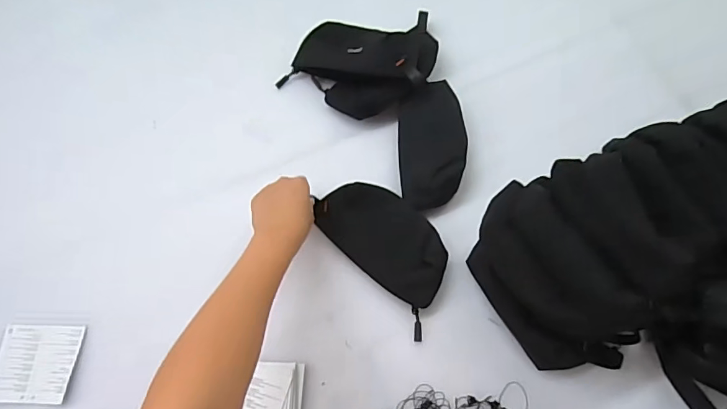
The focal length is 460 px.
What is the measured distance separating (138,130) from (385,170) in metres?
0.365

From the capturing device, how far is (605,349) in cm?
54.1

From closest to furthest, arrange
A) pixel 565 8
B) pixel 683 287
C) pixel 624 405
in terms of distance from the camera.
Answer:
pixel 683 287 < pixel 624 405 < pixel 565 8

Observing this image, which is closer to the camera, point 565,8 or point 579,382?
point 579,382

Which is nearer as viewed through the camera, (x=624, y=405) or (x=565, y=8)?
(x=624, y=405)

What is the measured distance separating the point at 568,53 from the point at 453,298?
0.533 meters

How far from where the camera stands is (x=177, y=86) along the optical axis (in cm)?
72.4

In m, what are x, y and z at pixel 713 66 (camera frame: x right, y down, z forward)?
(0.567, -0.223, 0.723)

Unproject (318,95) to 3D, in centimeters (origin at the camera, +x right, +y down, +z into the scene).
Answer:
(-6.8, -16.5, 70.7)

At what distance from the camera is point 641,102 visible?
744 mm

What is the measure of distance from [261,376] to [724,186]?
1.909 feet

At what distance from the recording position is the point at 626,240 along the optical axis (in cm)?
46.9

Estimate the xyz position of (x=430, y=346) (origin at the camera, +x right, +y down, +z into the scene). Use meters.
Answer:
(0.083, 0.175, 0.568)

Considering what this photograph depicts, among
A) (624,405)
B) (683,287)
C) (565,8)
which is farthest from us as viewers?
(565,8)

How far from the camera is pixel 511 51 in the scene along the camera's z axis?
86.6cm

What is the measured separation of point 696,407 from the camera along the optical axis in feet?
1.712

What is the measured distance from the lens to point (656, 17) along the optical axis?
76.7 centimetres

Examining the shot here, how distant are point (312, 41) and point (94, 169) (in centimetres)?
35.3

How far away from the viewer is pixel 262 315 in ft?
1.374

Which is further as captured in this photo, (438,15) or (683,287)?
(438,15)

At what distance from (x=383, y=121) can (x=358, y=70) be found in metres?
0.081

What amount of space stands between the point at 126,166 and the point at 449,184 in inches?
17.36

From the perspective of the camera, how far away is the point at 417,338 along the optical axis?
57.0 cm
